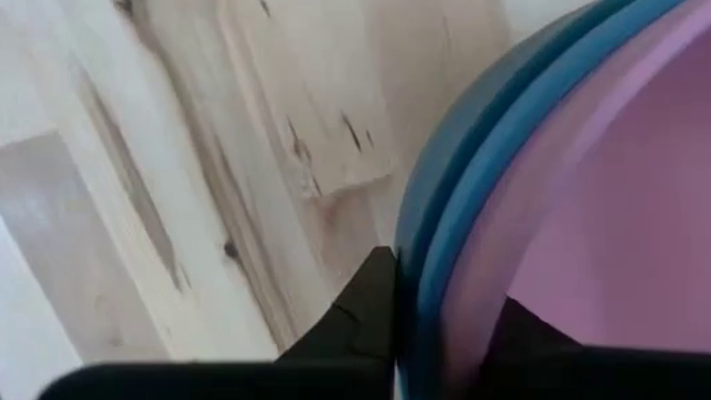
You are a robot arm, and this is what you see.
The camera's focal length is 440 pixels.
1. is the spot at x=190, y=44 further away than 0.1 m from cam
Yes
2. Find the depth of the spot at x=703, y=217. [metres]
0.123 m, roughly.
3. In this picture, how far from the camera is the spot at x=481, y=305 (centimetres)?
Estimated at 6.8 cm.
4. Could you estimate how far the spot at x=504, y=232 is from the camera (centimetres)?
Estimated at 6.6 cm.
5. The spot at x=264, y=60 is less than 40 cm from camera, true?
Yes
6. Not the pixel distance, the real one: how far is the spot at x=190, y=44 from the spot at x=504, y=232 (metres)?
The distance is about 0.148 m.
